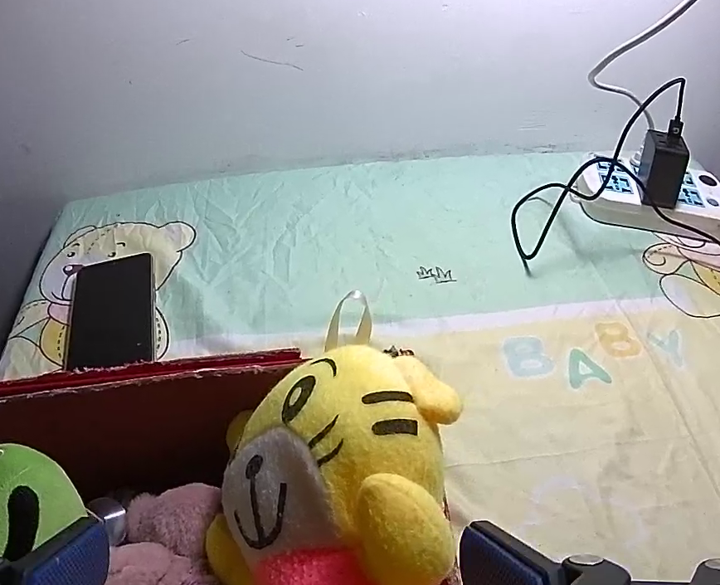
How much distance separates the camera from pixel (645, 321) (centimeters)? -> Close to 49.5 cm.
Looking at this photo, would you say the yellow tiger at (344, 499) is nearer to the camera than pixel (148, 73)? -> Yes.
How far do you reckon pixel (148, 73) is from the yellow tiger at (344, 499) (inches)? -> 20.4 in or so.
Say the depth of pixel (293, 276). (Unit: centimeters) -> Around 53.8 cm.
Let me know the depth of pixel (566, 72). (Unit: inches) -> Close to 25.2 in.
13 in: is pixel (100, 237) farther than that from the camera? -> Yes.
